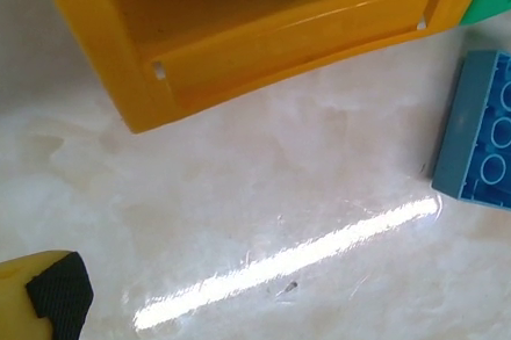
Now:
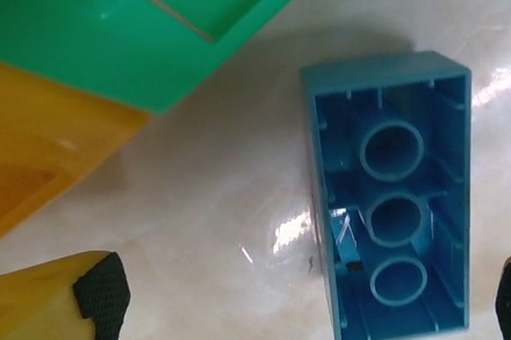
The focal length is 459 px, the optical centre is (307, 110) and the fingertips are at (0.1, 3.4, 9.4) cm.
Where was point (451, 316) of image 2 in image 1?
[509, 199]
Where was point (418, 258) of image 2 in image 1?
[504, 159]
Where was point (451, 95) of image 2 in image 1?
out of view
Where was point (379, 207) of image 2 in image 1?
[499, 121]
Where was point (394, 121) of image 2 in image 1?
out of view
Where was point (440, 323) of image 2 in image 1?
[503, 201]
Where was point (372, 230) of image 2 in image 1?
[493, 133]
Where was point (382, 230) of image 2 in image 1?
[495, 136]
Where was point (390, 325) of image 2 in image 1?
[482, 194]
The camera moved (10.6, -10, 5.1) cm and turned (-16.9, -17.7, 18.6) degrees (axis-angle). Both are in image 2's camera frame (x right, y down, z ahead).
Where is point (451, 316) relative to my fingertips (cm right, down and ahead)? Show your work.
In image 1: (509, 199)
Lens distortion: small
With the camera's turn undone = (509, 199) rotated by (16.9, 17.7, -18.6) degrees = (713, -44)
Shift in y = -44 − 316 = -360 px
Pixels from centre = -44 − 110 = -154 px
Depth = (focal length × move down − pixels from centre × move ahead) / shift = (459 × (-10) − (-154) × 5.1) / (-360) = (-4590 − (-785.4)) / (-360) = -3804.6 / (-360) = 10.6 cm
Right of the camera = (x − centre x) × depth / focal length = (451 − 307) × 10.6 / 459 = 3.3 cm
Down from the camera = (y − centre y) × depth / focal length = (316 − 110) × 10.6 / 459 = 4.8 cm
From the fingertips = (right, down, depth) − fingertips = (3.3, 4.8, 10.6) − (0.1, 3.4, 9.4) = (3.2, 1.4, 1.2) cm
Would the fingertips close on that exact spot? maybe
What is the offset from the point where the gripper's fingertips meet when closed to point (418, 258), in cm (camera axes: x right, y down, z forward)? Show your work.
In image 1: (504, 159)
Lens distortion: small
With the camera's turn undone = (504, 159) rotated by (16.9, 17.7, -18.6) degrees = (698, -92)
Shift in y = -92 − 258 = -350 px
Pixels from centre = -92 − 110 = -202 px
Depth = (focal length × move down − pixels from centre × move ahead) / shift = (459 × (-10) − (-202) × 5.1) / (-350) = (-4590 − (-1030.2)) / (-350) = -3559.8 / (-350) = 10.2 cm
Right of the camera = (x − centre x) × depth / focal length = (418 − 307) × 10.2 / 459 = 2.5 cm
Down from the camera = (y − centre y) × depth / focal length = (258 − 110) × 10.2 / 459 = 3.3 cm
From the fingertips = (right, down, depth) − fingertips = (2.5, 3.3, 10.2) − (0.1, 3.4, 9.4) = (2.4, -0.1, 0.8) cm
Would the fingertips close on that exact spot? maybe
